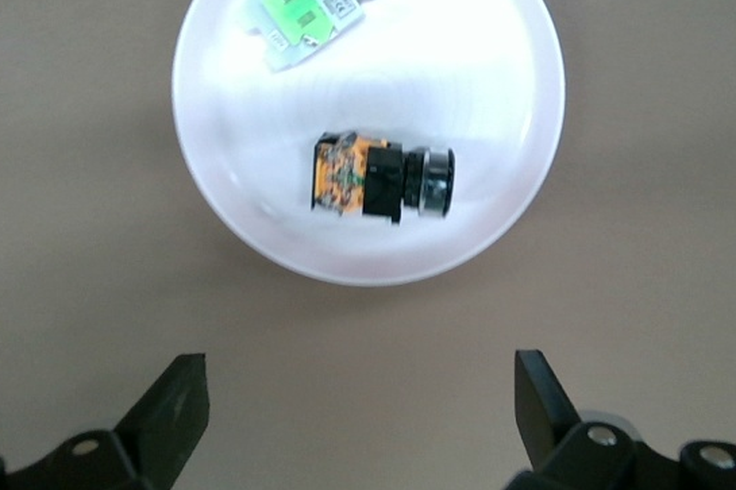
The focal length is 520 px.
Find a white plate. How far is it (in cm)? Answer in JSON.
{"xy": [450, 64], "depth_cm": 25.9}
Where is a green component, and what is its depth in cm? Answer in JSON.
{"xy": [293, 7], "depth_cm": 22.4}
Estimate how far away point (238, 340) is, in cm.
30.2
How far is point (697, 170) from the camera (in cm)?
27.9
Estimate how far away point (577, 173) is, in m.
0.278
